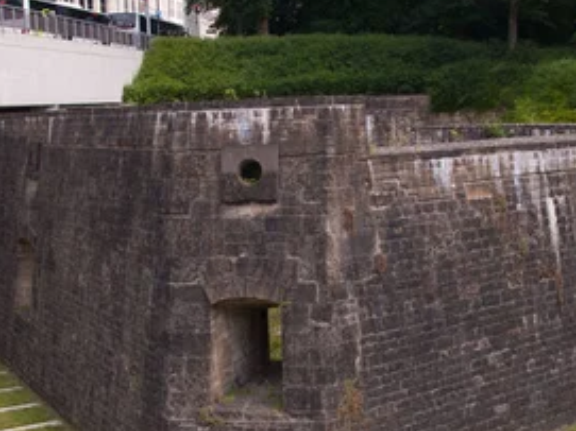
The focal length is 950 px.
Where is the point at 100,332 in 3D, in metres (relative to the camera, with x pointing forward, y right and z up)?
(14.78, -2.88, -1.80)

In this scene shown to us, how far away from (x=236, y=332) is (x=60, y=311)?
477cm

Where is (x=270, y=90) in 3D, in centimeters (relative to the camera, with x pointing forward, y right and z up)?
(3902, -69, 514)

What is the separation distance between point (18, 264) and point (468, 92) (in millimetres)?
22093

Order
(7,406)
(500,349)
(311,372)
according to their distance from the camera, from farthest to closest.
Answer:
(7,406), (500,349), (311,372)

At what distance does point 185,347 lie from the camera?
12473 millimetres

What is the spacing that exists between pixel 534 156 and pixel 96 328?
7.39m

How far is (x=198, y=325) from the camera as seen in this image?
40.9 feet

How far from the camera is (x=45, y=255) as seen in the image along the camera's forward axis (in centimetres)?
1762

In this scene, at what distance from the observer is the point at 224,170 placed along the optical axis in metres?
12.5

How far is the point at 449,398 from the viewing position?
1342 cm

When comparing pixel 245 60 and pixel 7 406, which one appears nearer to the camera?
pixel 7 406

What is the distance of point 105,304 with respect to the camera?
14.7 meters

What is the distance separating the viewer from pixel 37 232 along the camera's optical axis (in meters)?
18.2

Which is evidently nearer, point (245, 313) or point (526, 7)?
point (245, 313)

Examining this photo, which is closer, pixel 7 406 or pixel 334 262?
pixel 334 262

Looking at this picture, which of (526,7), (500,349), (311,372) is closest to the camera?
(311,372)

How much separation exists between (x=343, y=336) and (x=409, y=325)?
48.8 inches

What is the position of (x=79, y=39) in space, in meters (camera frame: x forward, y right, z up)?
(32.07, -6.98, 5.92)

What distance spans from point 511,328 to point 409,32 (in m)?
30.5

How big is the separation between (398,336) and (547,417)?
352 cm

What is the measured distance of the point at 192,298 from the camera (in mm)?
12517

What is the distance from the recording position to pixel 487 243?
557 inches
